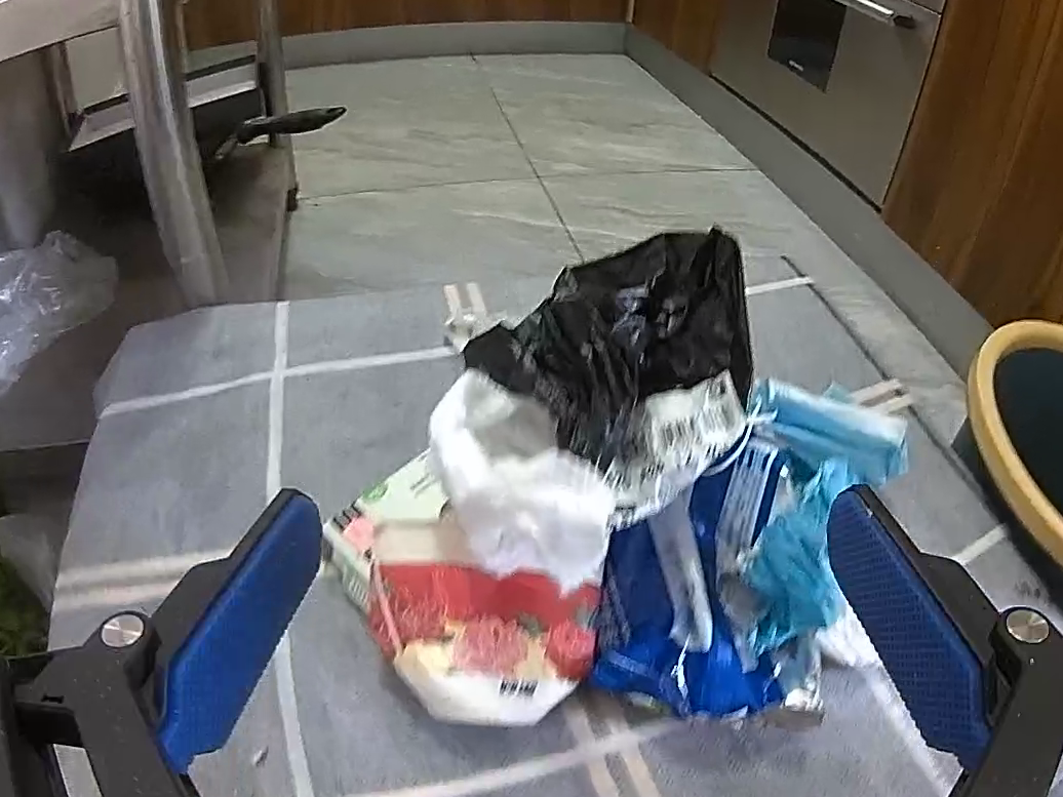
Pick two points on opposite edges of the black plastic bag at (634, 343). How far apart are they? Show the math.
True span ≈ 9.7 cm
Edges: (528, 394), (744, 291)
Span in the image = √((744 − 528)² + (394 − 291)²) = 239 px
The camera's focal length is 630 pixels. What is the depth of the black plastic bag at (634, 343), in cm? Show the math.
Depth = focal length × true span ÷ span in the image = 630 × 9.7 ÷ 239 = 25.6 cm
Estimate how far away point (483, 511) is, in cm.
18.9
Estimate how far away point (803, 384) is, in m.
0.386
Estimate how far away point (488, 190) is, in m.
1.018
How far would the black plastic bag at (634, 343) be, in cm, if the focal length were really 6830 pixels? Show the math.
Depth = focal length × true span ÷ span in the image = 6830 × 9.7 ÷ 239 = 277.2 cm
